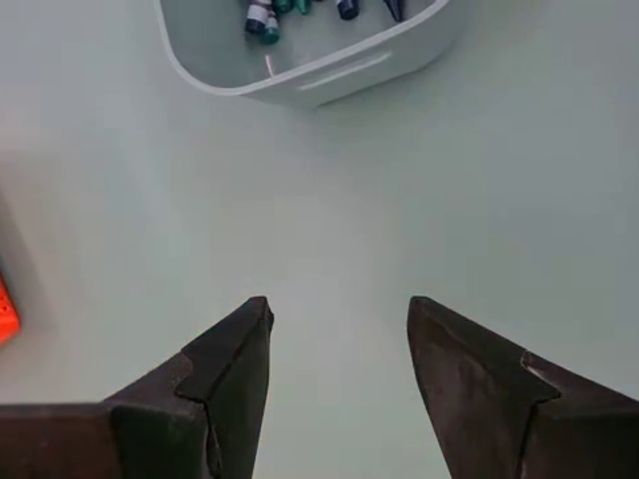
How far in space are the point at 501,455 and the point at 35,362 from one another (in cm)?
28.2

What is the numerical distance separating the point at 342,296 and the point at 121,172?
13.5 cm

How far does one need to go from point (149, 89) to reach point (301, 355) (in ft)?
0.50

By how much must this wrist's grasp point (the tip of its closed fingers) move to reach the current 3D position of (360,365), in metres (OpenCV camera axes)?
(0.012, 0.034, 0.076)

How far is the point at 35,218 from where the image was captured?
0.25m

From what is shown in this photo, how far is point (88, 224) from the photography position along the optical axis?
0.769ft

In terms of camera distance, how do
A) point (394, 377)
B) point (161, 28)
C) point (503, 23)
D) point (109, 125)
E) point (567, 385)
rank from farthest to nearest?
point (109, 125)
point (394, 377)
point (503, 23)
point (161, 28)
point (567, 385)

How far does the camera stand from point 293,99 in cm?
15.8

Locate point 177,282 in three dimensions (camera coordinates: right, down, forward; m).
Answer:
(-0.072, 0.022, 0.216)

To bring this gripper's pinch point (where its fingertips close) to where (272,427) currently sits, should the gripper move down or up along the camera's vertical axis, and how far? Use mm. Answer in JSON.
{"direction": "down", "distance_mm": 70}

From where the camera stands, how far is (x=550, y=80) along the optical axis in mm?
156

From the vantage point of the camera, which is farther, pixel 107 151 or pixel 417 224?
pixel 107 151

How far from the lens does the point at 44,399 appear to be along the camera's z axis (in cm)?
25.6

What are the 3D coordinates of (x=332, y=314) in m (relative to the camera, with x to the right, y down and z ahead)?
(0.005, 0.033, 0.189)

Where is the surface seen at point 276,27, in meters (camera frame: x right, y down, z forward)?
(-0.019, -0.090, 0.182)

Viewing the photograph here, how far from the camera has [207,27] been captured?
162mm

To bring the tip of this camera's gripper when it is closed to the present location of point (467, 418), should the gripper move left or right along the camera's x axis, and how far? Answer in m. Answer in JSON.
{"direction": "right", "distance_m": 0.021}

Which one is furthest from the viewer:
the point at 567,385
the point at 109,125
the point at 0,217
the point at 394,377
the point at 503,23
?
the point at 0,217

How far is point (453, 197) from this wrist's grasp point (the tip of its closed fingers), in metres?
0.08

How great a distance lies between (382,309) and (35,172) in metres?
0.22

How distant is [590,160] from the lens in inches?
6.05

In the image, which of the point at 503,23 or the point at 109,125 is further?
the point at 109,125

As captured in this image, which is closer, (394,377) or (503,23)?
(503,23)

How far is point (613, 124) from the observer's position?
0.15 m

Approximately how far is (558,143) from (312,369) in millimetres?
133

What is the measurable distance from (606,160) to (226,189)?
0.497ft

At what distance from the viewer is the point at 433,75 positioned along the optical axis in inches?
6.67
